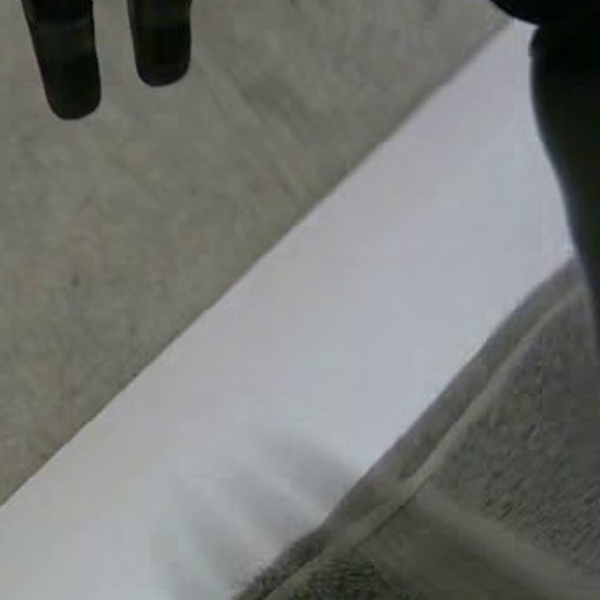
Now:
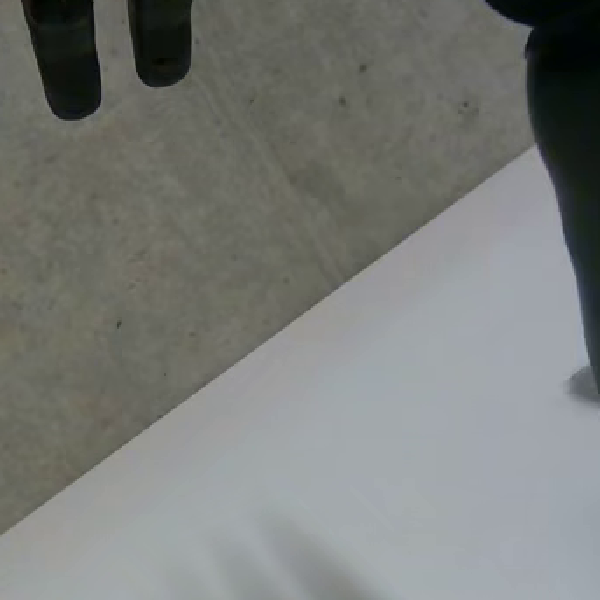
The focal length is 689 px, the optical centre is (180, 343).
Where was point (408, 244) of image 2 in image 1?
[380, 154]
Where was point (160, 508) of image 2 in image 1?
[153, 485]
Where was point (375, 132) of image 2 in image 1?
[331, 32]
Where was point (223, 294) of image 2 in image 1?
[185, 234]
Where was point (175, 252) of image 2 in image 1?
[128, 193]
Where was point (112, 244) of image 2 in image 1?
[56, 191]
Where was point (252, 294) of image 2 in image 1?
[218, 230]
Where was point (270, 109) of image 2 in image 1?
[213, 17]
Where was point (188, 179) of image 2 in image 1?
[131, 108]
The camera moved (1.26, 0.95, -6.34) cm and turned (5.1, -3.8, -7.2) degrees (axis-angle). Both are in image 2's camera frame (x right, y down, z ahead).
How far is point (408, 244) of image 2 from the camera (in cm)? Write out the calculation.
Same point in image 1: (380, 154)
Lens distortion: small
Corrected for the turn = (380, 154) rotated by (-5.1, 3.8, 7.2) degrees = (445, 244)
Parallax in x = 445 − 408 = 37 px
Pixels from centre = 445 − 180 = 265 px
Depth = (focal length × move right − pixels from centre × move ahead) ÷ parallax = (689 × 1.26 − 265 × (-6.34)) ÷ 37 = (868.14 − (-1680.1)) ÷ 37 = 2548.24 ÷ 37 = 68.9 cm
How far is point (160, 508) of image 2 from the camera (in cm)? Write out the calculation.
Same point in image 1: (153, 485)
Lens distortion: small
Corrected for the turn = (153, 485) rotated by (-5.1, 3.8, 7.2) degrees = (177, 548)
Parallax in y = 548 − 508 = 40 px
Pixels from centre = 548 − 343 = 205 px
Depth = (focal length × move down − pixels from centre × move ahead) ÷ parallax = (689 × 0.95 − 205 × (-6.34)) ÷ 40 = (654.55 − (-1299.7)) ÷ 40 = 1954.25 ÷ 40 = 48.9 cm
